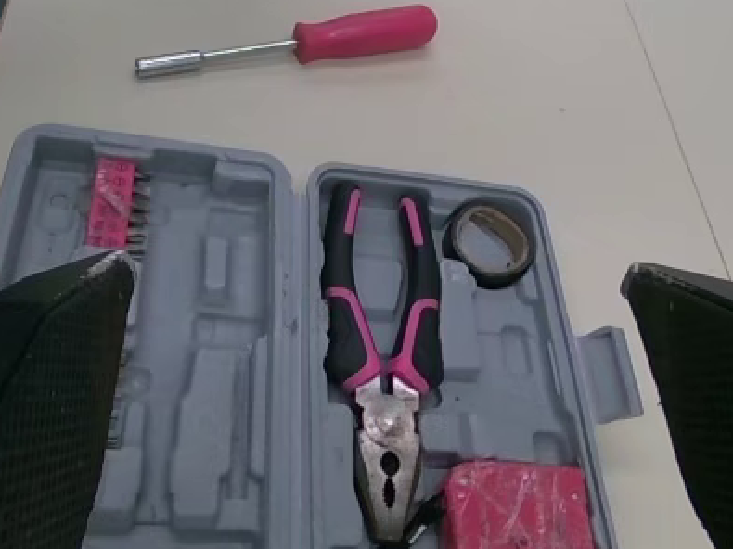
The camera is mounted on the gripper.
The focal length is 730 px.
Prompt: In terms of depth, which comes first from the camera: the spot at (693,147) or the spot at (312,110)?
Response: The spot at (312,110).

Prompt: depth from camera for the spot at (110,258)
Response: 3.6 inches.

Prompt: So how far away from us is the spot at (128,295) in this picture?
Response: 3.9 inches.

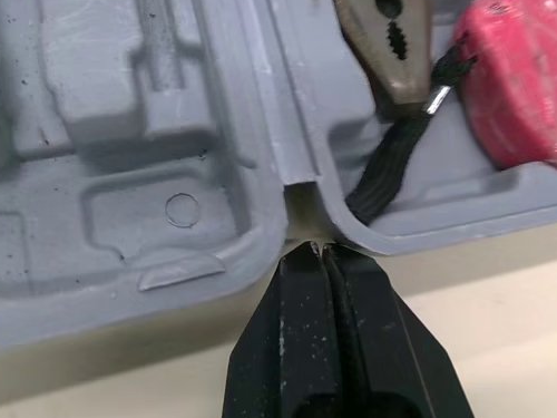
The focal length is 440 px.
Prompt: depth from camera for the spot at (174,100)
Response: 3.8 inches.

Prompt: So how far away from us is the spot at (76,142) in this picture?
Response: 3.6 inches.

